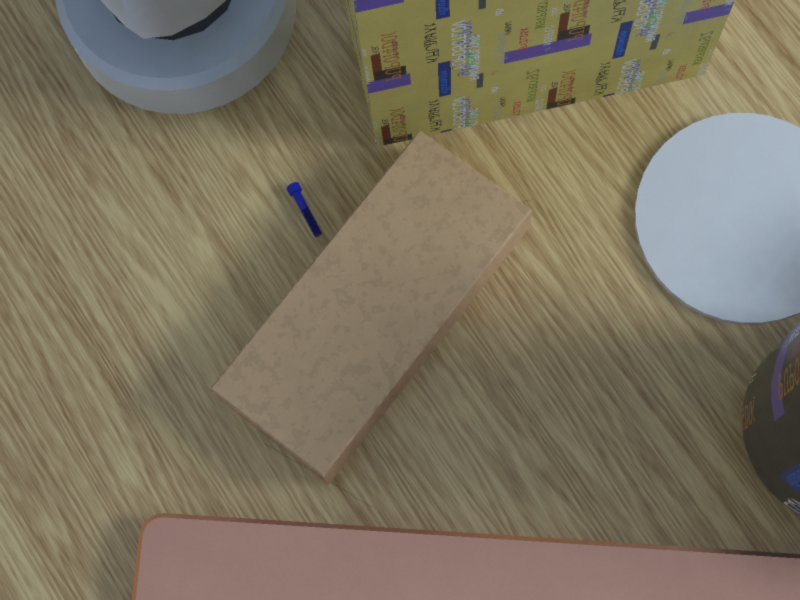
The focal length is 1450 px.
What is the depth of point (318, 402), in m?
0.591
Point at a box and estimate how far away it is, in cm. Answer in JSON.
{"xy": [373, 306], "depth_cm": 60.0}
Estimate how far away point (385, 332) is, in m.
0.597
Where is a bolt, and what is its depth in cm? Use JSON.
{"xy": [304, 208], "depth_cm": 63.4}
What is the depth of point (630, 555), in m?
0.584
